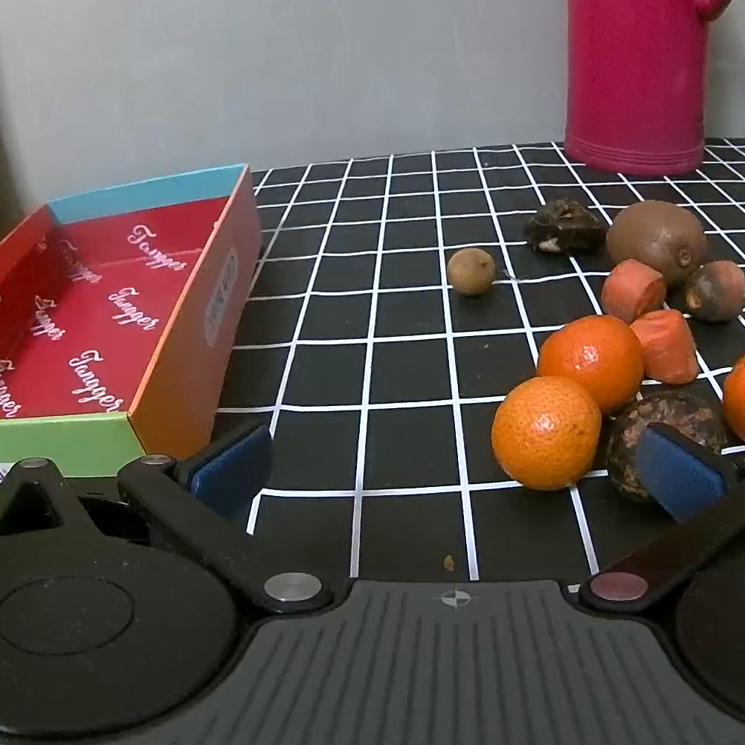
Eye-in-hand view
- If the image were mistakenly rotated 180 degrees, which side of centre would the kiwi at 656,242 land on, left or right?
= left
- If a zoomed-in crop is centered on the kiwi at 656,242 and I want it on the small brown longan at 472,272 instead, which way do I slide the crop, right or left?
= left
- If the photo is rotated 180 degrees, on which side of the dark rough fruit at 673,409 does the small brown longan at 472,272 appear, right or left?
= right
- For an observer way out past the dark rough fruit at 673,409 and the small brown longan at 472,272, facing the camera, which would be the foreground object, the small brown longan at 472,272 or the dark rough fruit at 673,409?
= the small brown longan
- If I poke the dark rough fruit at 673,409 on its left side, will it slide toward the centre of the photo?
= no
